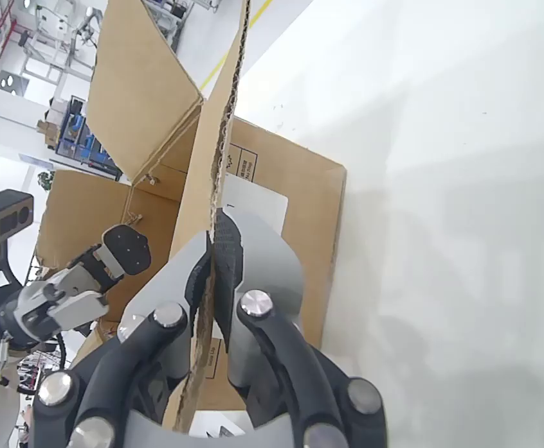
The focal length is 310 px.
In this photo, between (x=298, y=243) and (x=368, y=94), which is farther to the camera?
(x=368, y=94)

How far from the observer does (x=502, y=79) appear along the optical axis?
223 millimetres

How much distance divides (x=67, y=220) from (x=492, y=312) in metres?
0.494

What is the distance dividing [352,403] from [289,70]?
0.473m

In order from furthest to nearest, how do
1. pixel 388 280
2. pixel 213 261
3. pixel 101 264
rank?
1. pixel 101 264
2. pixel 388 280
3. pixel 213 261

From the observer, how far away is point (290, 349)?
2.95 inches

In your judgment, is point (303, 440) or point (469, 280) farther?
point (469, 280)

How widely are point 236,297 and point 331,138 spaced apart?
29.4 cm

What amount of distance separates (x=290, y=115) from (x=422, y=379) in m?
0.339

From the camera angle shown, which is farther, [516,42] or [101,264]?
[101,264]

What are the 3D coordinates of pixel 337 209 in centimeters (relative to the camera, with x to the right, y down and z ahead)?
(6.1, -1.3, 30.6)

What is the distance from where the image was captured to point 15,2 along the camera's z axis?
509.8 centimetres

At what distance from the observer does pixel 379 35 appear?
1.076 ft

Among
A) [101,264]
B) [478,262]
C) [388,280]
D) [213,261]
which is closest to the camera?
[213,261]

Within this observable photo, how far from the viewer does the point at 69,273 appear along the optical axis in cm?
27.2

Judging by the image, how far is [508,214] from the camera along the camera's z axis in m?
0.201

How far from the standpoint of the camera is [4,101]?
15.378 feet

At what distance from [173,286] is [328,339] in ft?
0.734

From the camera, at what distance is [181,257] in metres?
0.106

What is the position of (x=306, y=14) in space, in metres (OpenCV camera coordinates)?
(0.050, -0.307, 0.462)

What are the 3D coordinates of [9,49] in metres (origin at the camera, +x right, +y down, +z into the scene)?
(-5.142, -3.512, 5.235)

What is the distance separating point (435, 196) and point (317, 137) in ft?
0.543

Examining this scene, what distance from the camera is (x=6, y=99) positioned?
470.7cm
